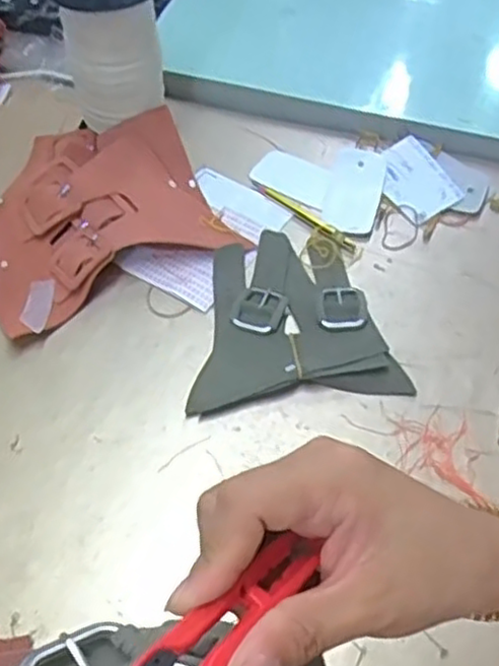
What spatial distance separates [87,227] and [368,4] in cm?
61.4

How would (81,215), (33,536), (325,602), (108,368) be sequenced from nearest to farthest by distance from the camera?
(325,602)
(33,536)
(108,368)
(81,215)

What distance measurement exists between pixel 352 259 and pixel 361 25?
576mm

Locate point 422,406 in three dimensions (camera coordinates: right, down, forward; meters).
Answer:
(0.139, 0.059, 0.561)

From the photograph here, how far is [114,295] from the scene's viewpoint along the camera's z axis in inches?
25.06

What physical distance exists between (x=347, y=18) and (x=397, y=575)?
1006 mm

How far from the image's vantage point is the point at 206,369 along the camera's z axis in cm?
58.8

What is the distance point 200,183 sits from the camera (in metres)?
0.706

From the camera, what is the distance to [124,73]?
645 millimetres

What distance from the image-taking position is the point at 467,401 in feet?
1.851

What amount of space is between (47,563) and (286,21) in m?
0.925

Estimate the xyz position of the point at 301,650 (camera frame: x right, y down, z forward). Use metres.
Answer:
(0.016, 0.096, 0.210)

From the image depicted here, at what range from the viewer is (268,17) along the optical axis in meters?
1.136

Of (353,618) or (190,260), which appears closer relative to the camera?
(353,618)

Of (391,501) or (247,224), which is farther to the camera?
(247,224)

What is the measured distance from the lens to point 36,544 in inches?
19.98

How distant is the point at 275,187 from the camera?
2.318 ft

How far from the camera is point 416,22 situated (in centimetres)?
101.8

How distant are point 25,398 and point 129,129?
277 mm

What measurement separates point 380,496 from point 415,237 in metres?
0.472

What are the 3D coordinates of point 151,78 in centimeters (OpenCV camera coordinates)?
(-8.9, -23.1, 66.1)

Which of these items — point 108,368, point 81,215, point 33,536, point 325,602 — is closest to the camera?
point 325,602

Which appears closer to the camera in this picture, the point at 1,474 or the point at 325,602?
the point at 325,602
